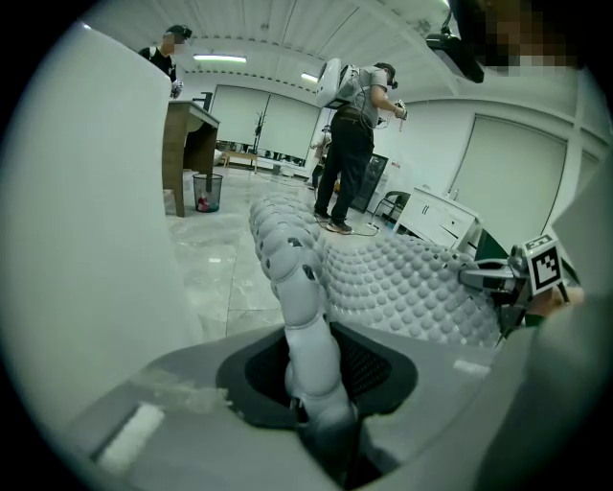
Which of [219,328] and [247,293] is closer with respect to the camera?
[219,328]

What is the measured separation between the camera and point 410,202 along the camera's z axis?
1.73 m

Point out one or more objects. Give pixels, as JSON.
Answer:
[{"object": "mat", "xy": [388, 288]}]

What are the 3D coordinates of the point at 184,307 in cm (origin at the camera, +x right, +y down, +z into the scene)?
(-38.3, 18.7, 34.6)

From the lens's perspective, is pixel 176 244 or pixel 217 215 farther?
pixel 217 215

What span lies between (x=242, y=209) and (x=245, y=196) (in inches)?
13.92

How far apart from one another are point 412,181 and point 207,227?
10.297ft

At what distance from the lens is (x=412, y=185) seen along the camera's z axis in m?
2.23

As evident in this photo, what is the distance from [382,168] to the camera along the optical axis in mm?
1950

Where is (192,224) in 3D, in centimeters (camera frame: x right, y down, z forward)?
(-64.7, -12.4, 68.1)

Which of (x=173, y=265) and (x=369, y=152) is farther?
(x=369, y=152)

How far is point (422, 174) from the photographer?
2.04 meters

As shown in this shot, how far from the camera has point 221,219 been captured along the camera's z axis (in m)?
0.82

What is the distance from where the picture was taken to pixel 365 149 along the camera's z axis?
96.5 cm

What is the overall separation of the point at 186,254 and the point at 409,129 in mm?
3048

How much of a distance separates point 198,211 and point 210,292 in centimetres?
68.7

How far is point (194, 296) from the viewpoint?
388mm

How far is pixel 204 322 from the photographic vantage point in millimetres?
338
